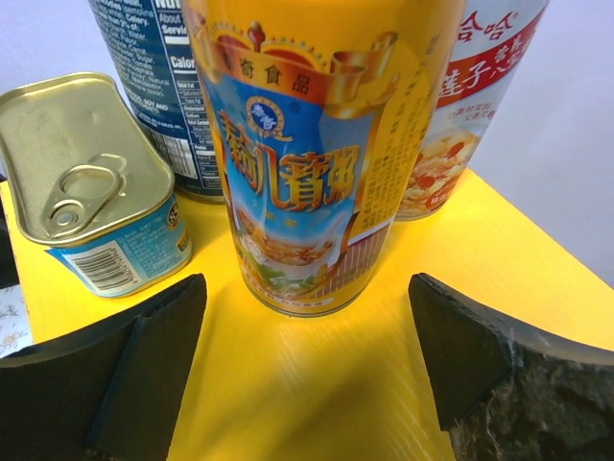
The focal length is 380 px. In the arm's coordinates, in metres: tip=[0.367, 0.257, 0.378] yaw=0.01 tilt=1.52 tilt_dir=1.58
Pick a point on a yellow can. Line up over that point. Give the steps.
Yellow can: pixel (316, 144)
Going straight down, the gripper lands at: (307, 304)
Error right in the image ≈ 0.000 m
Error up in the image ≈ -0.008 m (as if seen from straight overhead; perspective puts the point's pixel above the landing spot)
Image right, in the arm's axes = (cos(yaw), sin(yaw)) = (cos(0.01), sin(0.01)) = (1.000, 0.010)
Image up, in the arm's axes = (-sin(yaw), cos(yaw)) = (-0.010, 1.000)
Move = error right * image right + error up * image up = 0.000 * (1.000, 0.010) + (-0.008) * (-0.010, 1.000) = (0.000, -0.008) m
New position = tip + move = (0.367, 0.257) + (0.000, -0.008) = (0.367, 0.249) m
Distance to move = sqrt(0.000^2 + (-0.008)^2) = 0.008 m
Lined up before the move (within 0.02 m)? 0.008 < 0.02, so yes
